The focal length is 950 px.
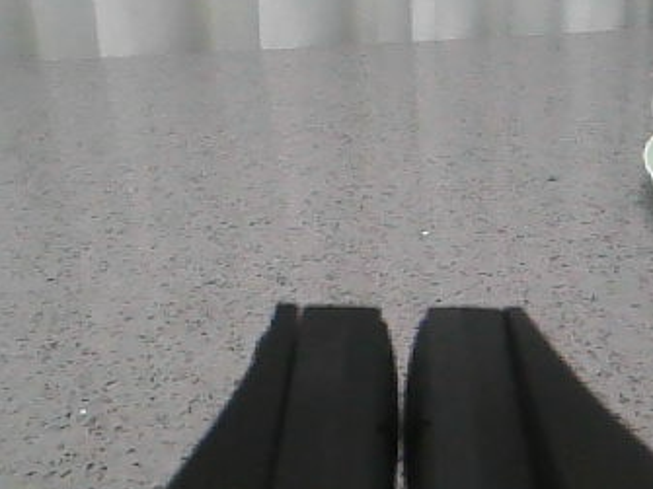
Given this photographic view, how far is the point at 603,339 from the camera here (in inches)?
12.76

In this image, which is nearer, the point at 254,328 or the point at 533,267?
the point at 254,328

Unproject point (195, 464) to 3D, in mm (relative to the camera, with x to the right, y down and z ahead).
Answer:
(-11, 19, 86)

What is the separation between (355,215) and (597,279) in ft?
0.410

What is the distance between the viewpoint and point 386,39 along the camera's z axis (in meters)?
0.796

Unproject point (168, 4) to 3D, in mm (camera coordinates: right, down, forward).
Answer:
(-131, -200, 795)

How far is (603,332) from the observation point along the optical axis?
1.080ft

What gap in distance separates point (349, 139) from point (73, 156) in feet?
0.521

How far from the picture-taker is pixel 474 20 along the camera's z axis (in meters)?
0.787

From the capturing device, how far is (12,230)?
0.464 metres

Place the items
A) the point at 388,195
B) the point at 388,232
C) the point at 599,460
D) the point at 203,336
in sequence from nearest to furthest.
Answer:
the point at 599,460 → the point at 203,336 → the point at 388,232 → the point at 388,195

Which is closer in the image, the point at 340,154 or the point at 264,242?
the point at 264,242

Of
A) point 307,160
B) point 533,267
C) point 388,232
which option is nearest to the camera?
point 533,267

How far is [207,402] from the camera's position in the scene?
313 millimetres

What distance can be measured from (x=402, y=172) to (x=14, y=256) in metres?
0.189

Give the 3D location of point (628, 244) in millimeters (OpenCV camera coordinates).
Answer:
(125, 0, 390)

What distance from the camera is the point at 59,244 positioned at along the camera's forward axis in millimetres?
445

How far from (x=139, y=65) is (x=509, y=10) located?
315mm

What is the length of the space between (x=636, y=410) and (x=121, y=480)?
0.150m

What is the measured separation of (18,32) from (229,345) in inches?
22.17

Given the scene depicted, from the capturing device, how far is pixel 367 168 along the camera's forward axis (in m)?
0.505

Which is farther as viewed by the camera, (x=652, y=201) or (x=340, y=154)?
(x=340, y=154)

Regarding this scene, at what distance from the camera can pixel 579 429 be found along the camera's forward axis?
0.087 m
